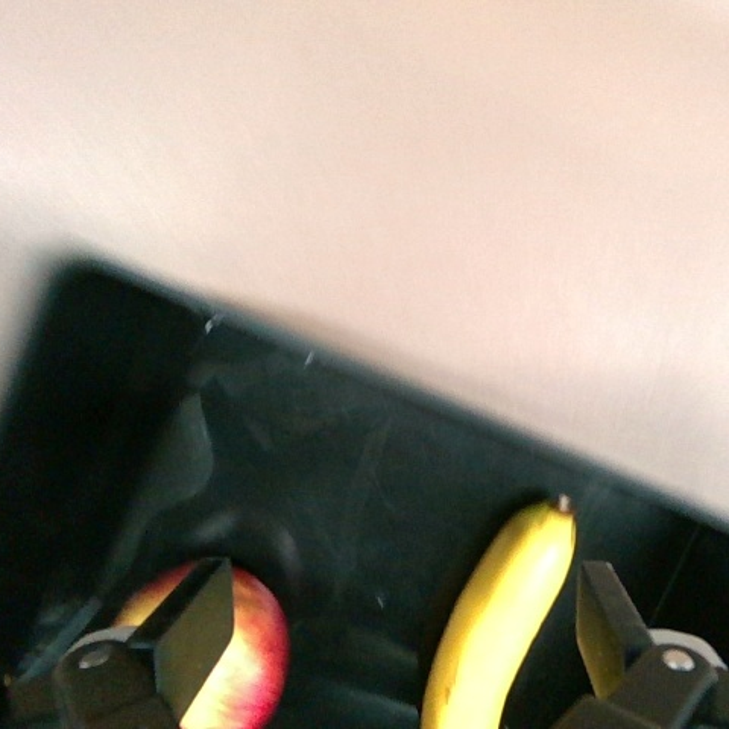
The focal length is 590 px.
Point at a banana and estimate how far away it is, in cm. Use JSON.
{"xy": [503, 606], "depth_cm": 27.4}
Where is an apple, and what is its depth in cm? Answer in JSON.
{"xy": [240, 694], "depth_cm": 24.0}
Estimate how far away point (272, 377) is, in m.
0.289
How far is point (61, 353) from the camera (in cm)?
23.3
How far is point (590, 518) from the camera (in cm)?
31.6
